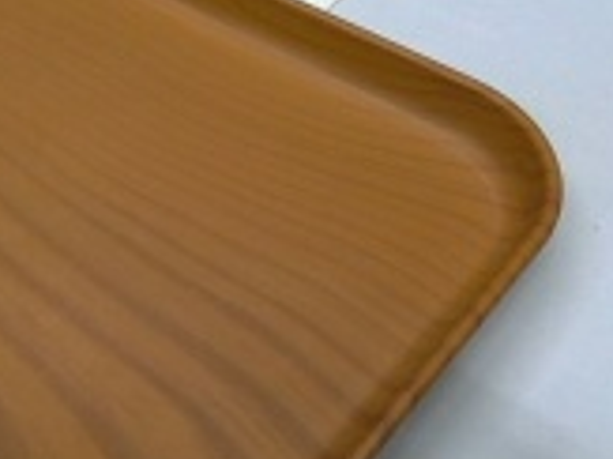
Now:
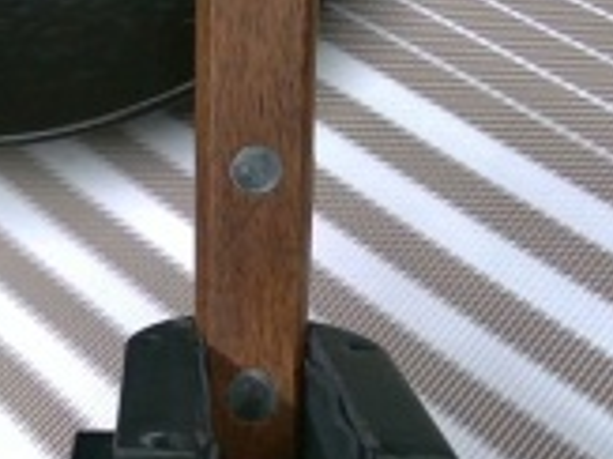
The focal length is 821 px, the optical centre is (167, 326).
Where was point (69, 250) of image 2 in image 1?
out of view
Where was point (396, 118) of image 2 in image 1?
out of view
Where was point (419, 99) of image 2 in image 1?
out of view
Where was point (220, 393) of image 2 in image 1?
out of view
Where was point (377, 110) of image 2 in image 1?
out of view
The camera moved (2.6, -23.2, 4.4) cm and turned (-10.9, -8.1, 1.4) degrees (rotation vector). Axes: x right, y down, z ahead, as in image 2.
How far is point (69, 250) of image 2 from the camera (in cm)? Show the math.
In image 1: out of view, so can't triangulate
Estimated depth: about 22.1 cm
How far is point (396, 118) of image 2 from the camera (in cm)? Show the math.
In image 1: out of view, so can't triangulate
Estimated depth: about 21.9 cm
